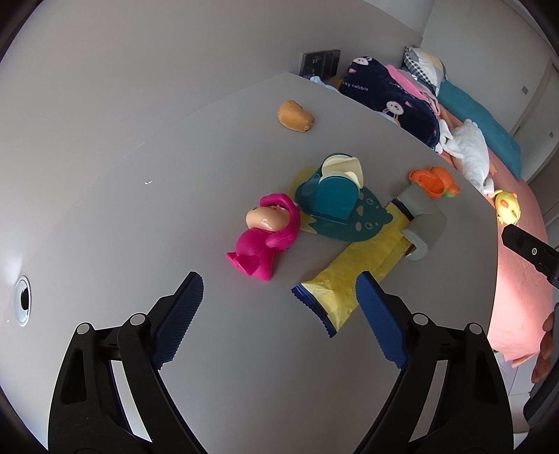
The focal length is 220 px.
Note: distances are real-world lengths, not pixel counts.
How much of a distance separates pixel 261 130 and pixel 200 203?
0.124m

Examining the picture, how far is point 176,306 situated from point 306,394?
4.53 inches

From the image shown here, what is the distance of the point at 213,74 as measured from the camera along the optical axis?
24.4cm

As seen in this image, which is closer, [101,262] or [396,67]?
[101,262]

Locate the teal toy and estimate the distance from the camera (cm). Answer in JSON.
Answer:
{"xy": [332, 203], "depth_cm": 17.8}

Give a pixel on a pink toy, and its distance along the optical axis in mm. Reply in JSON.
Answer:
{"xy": [261, 238], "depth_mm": 142}

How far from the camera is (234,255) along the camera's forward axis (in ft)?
0.465

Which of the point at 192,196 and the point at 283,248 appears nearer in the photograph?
the point at 283,248

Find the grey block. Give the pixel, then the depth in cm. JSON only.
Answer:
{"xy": [423, 224], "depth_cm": 17.4}

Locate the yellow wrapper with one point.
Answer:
(353,275)

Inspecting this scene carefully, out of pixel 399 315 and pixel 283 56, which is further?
pixel 283 56

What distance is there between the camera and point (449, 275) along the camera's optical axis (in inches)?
6.95

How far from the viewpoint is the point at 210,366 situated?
0.123 metres

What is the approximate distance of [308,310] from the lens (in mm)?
152

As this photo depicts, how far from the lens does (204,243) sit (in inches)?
6.67

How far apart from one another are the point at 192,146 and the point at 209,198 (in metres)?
0.082

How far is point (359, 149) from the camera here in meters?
0.251

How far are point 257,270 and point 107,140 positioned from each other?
22.8 cm

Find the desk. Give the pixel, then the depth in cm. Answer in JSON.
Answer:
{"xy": [244, 366], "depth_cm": 12.6}

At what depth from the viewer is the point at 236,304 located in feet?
0.488

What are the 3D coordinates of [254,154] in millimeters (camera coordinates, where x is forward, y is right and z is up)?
(225, -28, 74)

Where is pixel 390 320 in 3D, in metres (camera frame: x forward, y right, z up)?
(0.072, 0.044, -0.039)
